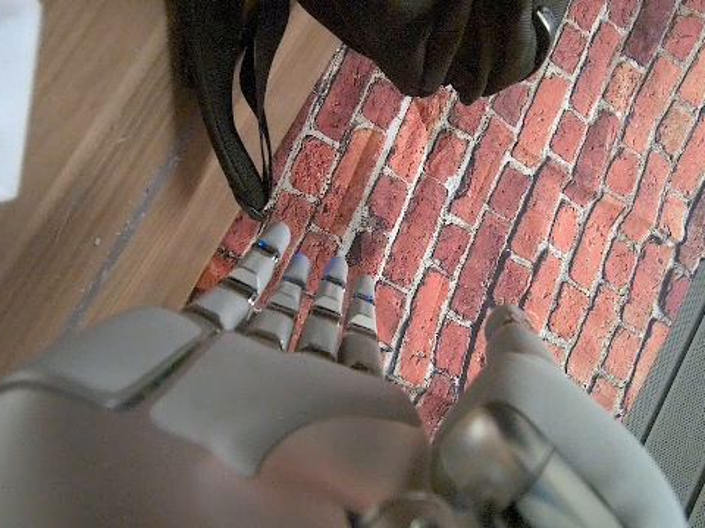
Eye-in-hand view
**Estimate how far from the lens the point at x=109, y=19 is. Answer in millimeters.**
160 millimeters

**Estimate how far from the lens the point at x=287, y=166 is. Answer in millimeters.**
534 millimeters

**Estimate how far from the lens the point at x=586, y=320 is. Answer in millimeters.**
622 millimeters

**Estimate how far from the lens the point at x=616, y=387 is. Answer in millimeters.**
623 millimeters

